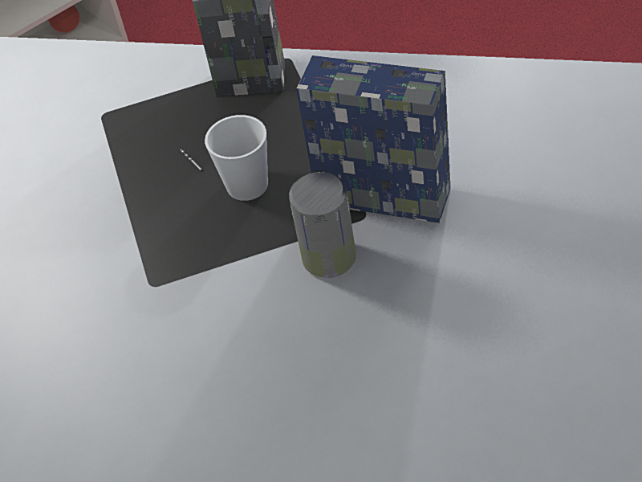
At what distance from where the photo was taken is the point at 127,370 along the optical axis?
1.31 metres

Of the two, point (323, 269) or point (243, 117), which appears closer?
point (323, 269)

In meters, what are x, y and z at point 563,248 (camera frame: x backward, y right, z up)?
(-1.352, 0.288, -0.009)

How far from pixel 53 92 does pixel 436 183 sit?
0.62 meters

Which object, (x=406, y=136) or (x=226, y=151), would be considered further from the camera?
(x=226, y=151)

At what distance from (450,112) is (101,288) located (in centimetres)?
51.5

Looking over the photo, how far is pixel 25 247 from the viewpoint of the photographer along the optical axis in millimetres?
1457

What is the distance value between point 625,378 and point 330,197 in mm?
378

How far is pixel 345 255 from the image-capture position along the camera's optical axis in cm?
134.2

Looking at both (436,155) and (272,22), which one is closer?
(436,155)

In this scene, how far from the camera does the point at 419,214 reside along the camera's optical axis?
1398 millimetres

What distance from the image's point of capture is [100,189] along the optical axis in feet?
4.95

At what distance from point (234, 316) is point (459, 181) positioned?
337mm

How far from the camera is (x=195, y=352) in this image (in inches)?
51.85

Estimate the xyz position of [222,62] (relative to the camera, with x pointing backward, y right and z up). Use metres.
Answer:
(-1.553, -0.134, 0.244)

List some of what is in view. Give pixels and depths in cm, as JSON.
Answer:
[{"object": "cup", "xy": [237, 142], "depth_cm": 146.4}]

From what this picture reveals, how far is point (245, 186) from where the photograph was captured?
1439 mm

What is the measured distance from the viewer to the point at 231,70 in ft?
5.13
